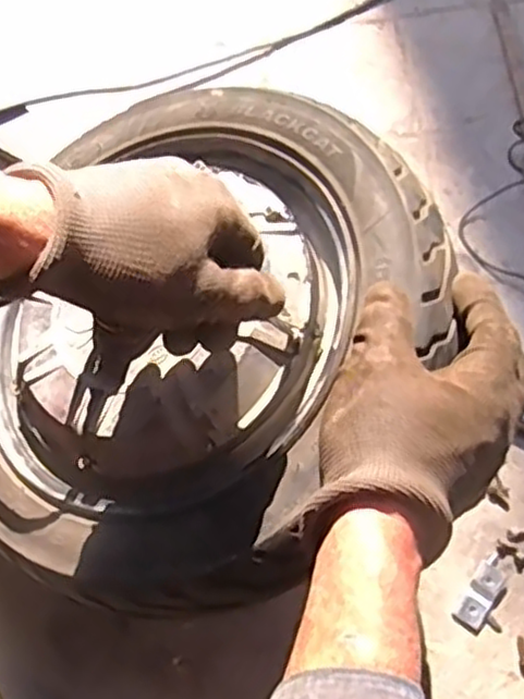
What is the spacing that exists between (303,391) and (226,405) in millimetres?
51

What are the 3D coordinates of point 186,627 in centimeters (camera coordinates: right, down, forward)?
(-5.7, 20.7, 55.5)

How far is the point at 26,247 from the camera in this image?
0.949 feet

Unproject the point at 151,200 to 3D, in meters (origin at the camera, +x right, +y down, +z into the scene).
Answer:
(-0.047, -0.064, 0.314)

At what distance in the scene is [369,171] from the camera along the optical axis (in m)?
0.452

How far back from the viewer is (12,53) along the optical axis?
2.415 ft

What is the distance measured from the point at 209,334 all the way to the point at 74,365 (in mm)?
119

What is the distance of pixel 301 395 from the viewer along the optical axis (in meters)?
0.445

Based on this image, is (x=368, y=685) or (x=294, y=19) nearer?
(x=368, y=685)

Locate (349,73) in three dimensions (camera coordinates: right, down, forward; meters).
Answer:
(0.093, -0.304, 0.830)

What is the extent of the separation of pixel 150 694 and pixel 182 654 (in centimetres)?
3.5

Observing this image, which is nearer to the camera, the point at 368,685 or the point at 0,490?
the point at 368,685

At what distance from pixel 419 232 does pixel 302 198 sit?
0.092 m

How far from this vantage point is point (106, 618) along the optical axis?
54.5 cm

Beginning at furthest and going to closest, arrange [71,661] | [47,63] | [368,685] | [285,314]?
[47,63] → [71,661] → [285,314] → [368,685]

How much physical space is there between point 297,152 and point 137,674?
0.386m

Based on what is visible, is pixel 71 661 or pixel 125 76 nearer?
pixel 71 661

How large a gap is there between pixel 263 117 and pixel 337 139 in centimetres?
6.1

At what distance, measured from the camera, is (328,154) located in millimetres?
469

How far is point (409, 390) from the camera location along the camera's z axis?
0.355 meters

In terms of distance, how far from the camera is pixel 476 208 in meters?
0.757

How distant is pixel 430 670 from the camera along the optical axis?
0.579 m

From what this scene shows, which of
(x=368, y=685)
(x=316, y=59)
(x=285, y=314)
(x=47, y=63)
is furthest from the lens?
(x=316, y=59)
